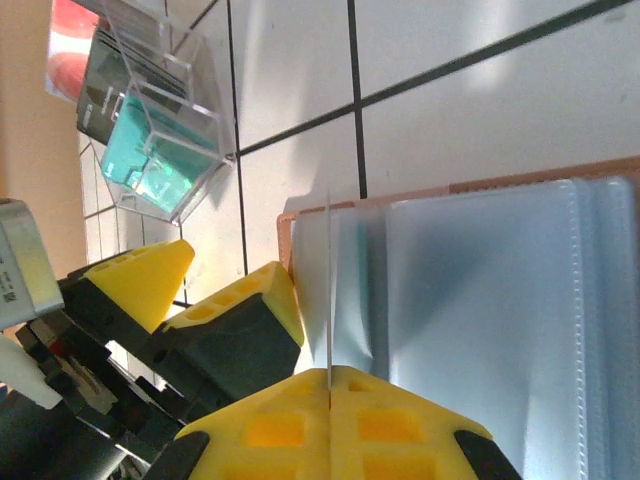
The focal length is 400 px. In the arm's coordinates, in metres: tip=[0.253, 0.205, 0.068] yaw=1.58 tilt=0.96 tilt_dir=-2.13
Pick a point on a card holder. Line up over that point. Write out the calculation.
Card holder: at (480, 301)
Going straight down, the gripper lands at: (449, 349)
Gap right in the image ≈ 0.011 m
Gap up in the image ≈ 0.016 m
Image right, in the arm's axes = (cos(yaw), sin(yaw)) = (cos(1.58), sin(1.58)) = (-0.009, 1.000)
Image up, in the arm's axes = (-sin(yaw), cos(yaw)) = (-1.000, -0.009)
Move = gap right × image right + gap up × image up = 0.011 × (-0.009, 1.000) + 0.016 × (-1.000, -0.009) = (-0.016, 0.011) m
Target = tip + move = (0.253, 0.205) + (-0.016, 0.011) = (0.237, 0.216) m
Distance to move = √((-0.016)² + 0.011²) = 0.019 m
Lined up already (within 0.02 m)? 0.019 < 0.02, so yes
